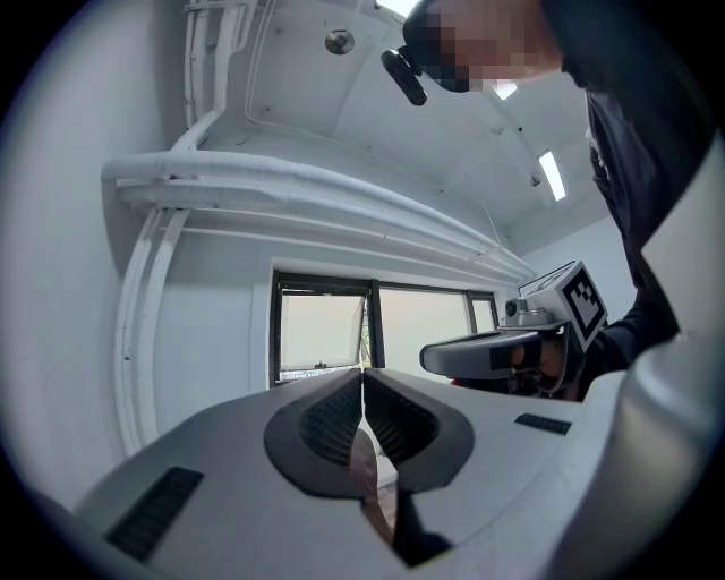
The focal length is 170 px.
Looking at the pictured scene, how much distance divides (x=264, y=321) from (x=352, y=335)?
97.9cm

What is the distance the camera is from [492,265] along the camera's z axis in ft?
6.752

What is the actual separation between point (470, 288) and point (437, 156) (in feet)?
6.231

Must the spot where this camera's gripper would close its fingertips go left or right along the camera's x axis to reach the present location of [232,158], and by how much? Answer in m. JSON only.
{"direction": "left", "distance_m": 0.609}

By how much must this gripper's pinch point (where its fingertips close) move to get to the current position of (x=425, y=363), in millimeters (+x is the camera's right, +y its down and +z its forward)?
(49, 13, 30)

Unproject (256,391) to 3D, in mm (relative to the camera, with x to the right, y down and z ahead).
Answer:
(-620, 606, 827)

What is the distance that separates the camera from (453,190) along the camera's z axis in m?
2.298

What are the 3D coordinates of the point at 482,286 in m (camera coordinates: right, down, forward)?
(1.818, -0.043, 2.276)

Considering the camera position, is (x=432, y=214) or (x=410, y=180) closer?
(x=432, y=214)

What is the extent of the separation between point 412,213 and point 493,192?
2464 millimetres

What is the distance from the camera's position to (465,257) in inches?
68.74

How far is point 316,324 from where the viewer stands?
1587 mm

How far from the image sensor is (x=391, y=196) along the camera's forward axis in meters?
0.947

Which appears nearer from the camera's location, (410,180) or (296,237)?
(296,237)

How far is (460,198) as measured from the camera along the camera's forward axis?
94.28 inches

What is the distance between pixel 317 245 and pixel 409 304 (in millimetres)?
1208

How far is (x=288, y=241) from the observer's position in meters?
1.174

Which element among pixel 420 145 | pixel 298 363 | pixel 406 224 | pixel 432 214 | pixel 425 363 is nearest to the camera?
pixel 425 363

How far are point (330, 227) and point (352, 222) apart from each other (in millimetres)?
231

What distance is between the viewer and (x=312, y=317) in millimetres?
1572

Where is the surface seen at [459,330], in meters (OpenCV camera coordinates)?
(1.384, 0.588, 2.199)

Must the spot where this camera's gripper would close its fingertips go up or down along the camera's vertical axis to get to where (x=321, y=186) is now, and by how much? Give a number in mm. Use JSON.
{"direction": "up", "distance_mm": 583}

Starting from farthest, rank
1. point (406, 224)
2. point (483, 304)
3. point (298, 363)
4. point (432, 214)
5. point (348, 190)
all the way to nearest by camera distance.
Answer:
point (483, 304) > point (298, 363) > point (406, 224) > point (432, 214) > point (348, 190)

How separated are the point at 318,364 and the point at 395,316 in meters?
0.922

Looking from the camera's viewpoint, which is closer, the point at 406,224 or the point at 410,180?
the point at 406,224

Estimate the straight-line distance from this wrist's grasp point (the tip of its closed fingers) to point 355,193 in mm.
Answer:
955

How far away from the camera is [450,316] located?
7.147 feet
